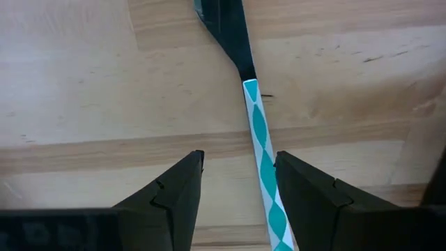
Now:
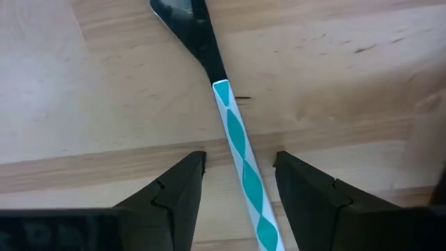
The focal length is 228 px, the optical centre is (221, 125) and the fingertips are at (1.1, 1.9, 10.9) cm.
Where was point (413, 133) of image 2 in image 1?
[411, 134]
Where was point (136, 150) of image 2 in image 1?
[167, 138]
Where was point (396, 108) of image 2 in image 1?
[397, 111]
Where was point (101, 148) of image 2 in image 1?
[136, 134]
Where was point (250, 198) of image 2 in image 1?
[266, 186]
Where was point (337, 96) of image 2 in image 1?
[347, 98]
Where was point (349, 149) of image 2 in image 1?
[354, 146]
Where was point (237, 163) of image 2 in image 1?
[257, 153]
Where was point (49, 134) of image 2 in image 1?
[90, 120]
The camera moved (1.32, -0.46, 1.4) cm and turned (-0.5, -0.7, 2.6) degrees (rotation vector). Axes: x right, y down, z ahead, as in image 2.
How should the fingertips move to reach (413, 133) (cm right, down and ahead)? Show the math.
Match in image 1: (411, 134)
Lens distortion: small
With the camera's turn undone = (411, 134) rotated by (0.5, 0.7, -2.6) degrees = (416, 123)
Shift in y = 123 - 133 = -10 px
Pixels from centre = 123 - 125 = -2 px
Depth = (focal length · move down - pixels from centre · move ahead) / shift = (228 · (-0.46) - (-2) · 1.4) / (-10) = (-104.88 - (-2.8)) / (-10) = -102.08 / (-10) = 10.2 cm
Right of the camera = (x - centre x) · depth / focal length = (413 - 221) · 10.2 / 228 = 8.6 cm
Down from the camera = (y - centre y) · depth / focal length = (133 - 125) · 10.2 / 228 = 0.4 cm
From the fingertips = (right, down, depth) - fingertips = (8.6, 0.4, 10.2) - (1.1, 1.9, 10.9) = (7.5, -1.5, -0.7) cm
Between the fingers? no
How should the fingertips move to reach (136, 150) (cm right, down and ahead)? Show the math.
Match in image 1: (167, 138)
Lens distortion: small
With the camera's turn undone = (167, 138) rotated by (0.5, 0.7, -2.6) degrees = (171, 138)
Shift in x = 171 - 136 = 35 px
Pixels from centre = 171 - 221 = -50 px
Depth = (focal length · move right - pixels from centre · move ahead) / shift = (228 · 1.32 - (-50) · 1.4) / 35 = (300.96 - (-70)) / 35 = 370.96 / 35 = 10.6 cm
Right of the camera = (x - centre x) · depth / focal length = (136 - 221) · 10.6 / 228 = -4.0 cm
Down from the camera = (y - centre y) · depth / focal length = (150 - 125) · 10.6 / 228 = 1.2 cm
From the fingertips = (right, down, depth) - fingertips = (-4.0, 1.2, 10.6) - (1.1, 1.9, 10.9) = (-5.1, -0.7, -0.3) cm
Between the fingers? no
